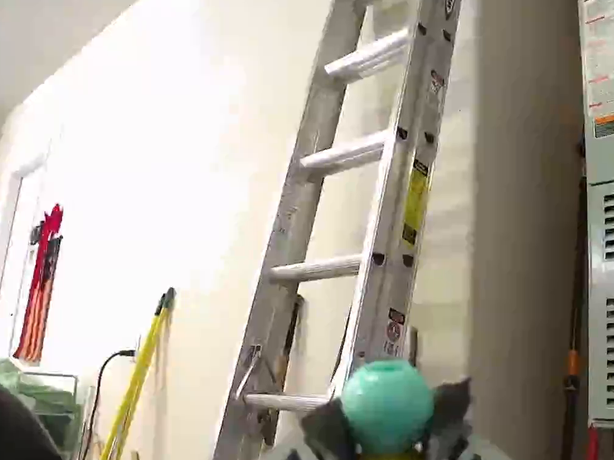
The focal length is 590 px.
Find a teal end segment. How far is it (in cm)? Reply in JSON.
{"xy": [387, 410], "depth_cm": 9.6}
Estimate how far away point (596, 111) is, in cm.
129.9
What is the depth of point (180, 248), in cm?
225.8
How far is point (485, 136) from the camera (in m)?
1.510
